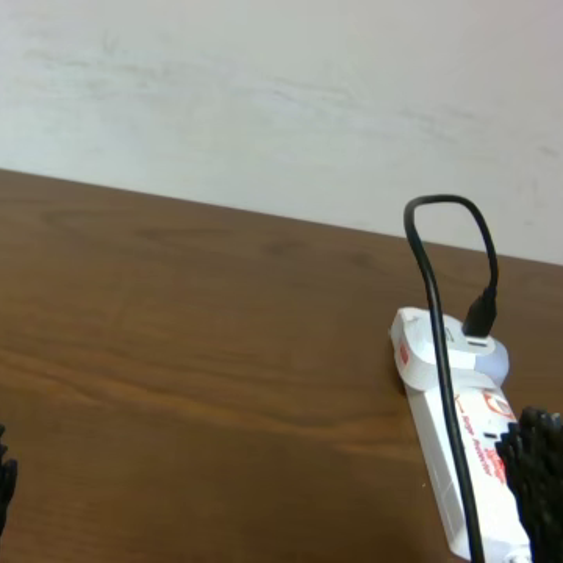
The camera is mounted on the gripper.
<question>To grab the white adapter, do I steer left or right?
A. left B. right</question>
<answer>B</answer>
<question>Please estimate how far the white adapter lies ahead of the gripper tips along its pointing axis.
A. 20.9cm B. 30.5cm</question>
<answer>A</answer>
